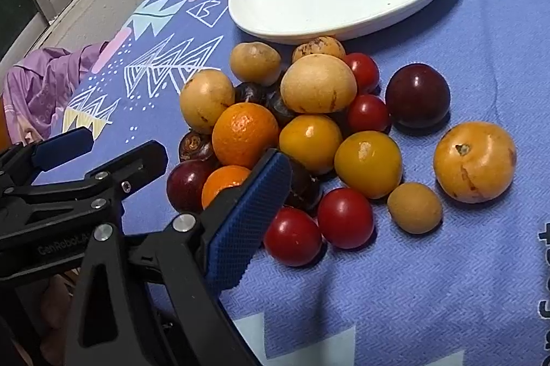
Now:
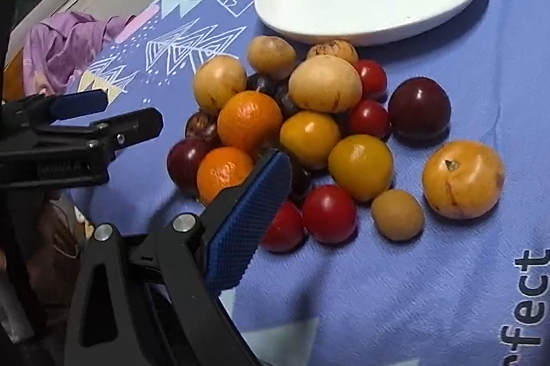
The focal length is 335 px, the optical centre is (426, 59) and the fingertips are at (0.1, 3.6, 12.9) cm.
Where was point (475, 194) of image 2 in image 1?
[492, 175]
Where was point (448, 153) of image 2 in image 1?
[457, 138]
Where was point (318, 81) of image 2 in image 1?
[310, 82]
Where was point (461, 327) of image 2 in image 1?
[500, 309]
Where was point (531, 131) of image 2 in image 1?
[532, 102]
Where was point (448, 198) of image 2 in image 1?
[465, 183]
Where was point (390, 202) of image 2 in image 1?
[406, 196]
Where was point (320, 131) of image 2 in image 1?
[320, 133]
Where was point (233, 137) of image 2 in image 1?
[231, 154]
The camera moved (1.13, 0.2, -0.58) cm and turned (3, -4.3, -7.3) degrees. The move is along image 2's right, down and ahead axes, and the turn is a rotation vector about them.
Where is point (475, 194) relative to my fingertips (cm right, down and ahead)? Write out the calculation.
Same point in image 1: (492, 175)
Lens distortion: small
Without the rotation = (492, 175) rotated by (-3, 4.3, 7.3) degrees = (503, 207)
Parallax in x = 503 − 475 = 28 px
Pixels from centre = 503 − 426 = 77 px
Depth = (focal length × move right − pixels from centre × move ahead) / parallax = (335 × 1.13 − 77 × (-0.58)) / 28 = (378.55 − (-44.66)) / 28 = 423.21 / 28 = 15.1 cm
Right of the camera ≈ 2.4 cm
Down from the camera ≈ 6.5 cm
Offset = (right, down, depth) − fingertips = (2.4, 6.5, 15.1) − (0.1, 3.6, 12.9) = (2.3, 2.9, 2.2) cm
Would closing now pinch that exact spot? no
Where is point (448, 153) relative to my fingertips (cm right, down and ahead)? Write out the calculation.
Same point in image 1: (457, 138)
Lens distortion: small
Without the rotation = (457, 138) rotated by (-3, 4.3, 7.3) degrees = (471, 163)
Parallax in x = 471 − 448 = 23 px
Pixels from centre = 471 − 426 = 45 px
Depth = (focal length × move right − pixels from centre × move ahead) / parallax = (335 × 1.13 − 45 × (-0.58)) / 23 = (378.55 − (-26.1)) / 23 = 404.65 / 23 = 17.6 cm
Right of the camera ≈ 1.2 cm
Down from the camera ≈ 5.1 cm
Offset = (right, down, depth) − fingertips = (1.2, 5.1, 17.6) − (0.1, 3.6, 12.9) = (1.1, 1.5, 4.7) cm
Would closing now pinch that exact spot? no
